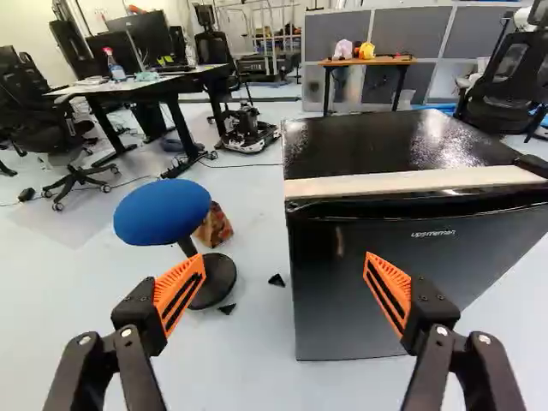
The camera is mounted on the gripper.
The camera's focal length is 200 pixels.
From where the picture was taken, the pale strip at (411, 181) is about 0.3 m away.
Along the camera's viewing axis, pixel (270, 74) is 4.8 m out.
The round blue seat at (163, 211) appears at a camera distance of 0.6 m.
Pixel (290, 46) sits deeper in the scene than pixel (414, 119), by 4.6 m.
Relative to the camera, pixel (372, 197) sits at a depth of 0.3 m.
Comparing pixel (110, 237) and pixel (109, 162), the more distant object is pixel (109, 162).
